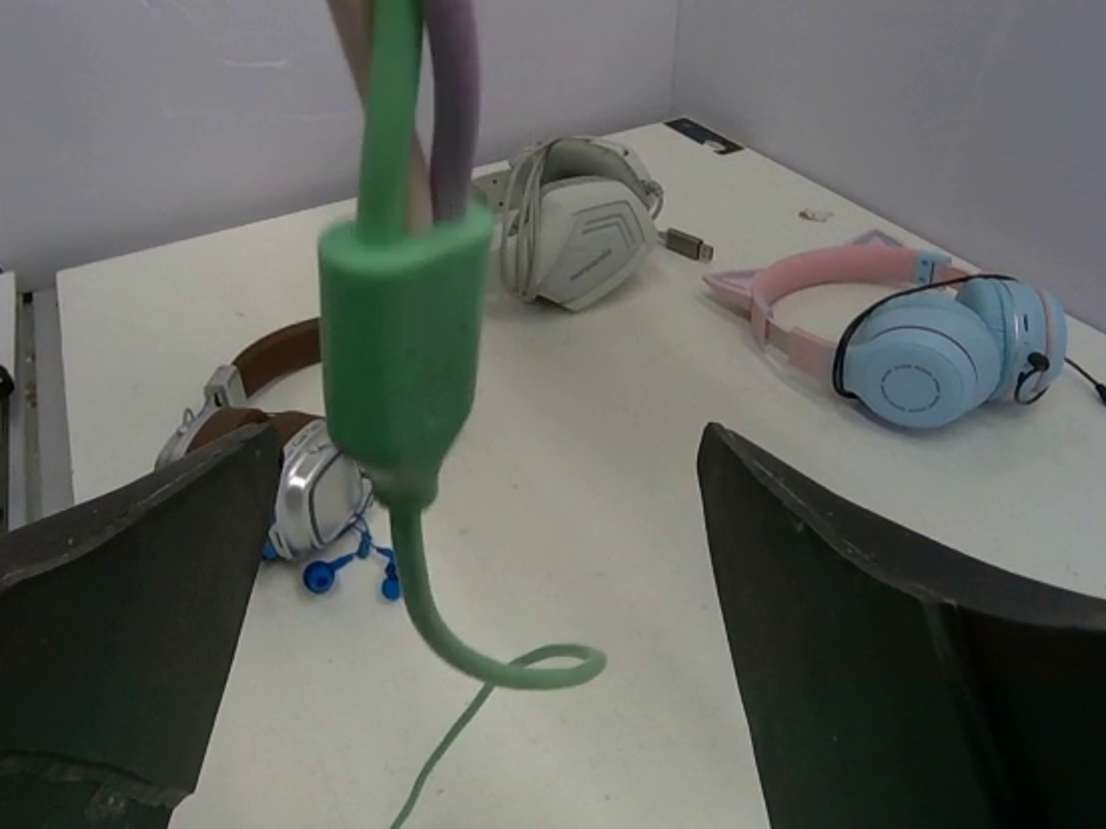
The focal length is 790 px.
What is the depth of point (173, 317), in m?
0.643
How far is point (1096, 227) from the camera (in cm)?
56.5
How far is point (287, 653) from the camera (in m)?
0.395
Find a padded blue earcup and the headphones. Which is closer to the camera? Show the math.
Padded blue earcup: at (922, 359), depth ≈ 46.3 cm
Headphones: at (580, 199), depth ≈ 58.0 cm
Compare the depths: 46.3 < 58.0
Answer: padded blue earcup
